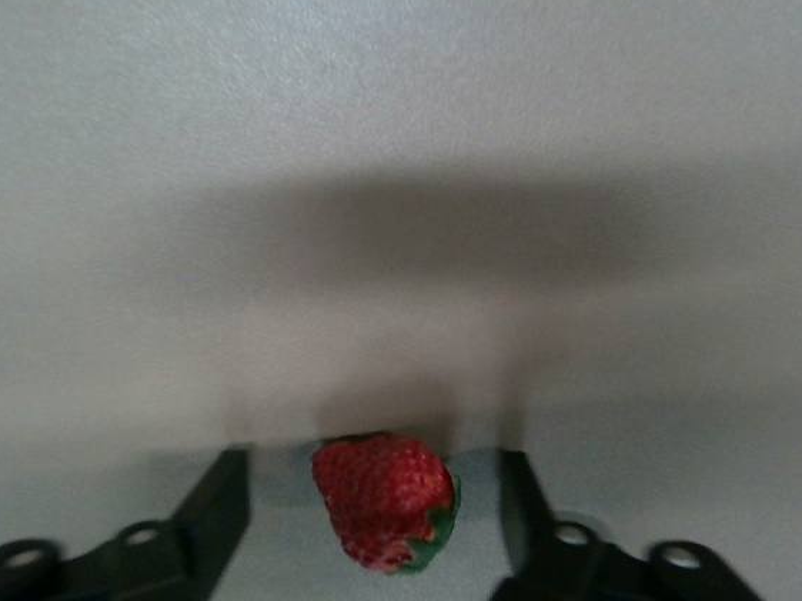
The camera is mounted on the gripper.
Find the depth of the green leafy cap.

Estimated at 13 centimetres.

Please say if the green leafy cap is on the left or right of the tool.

It's right for the green leafy cap.

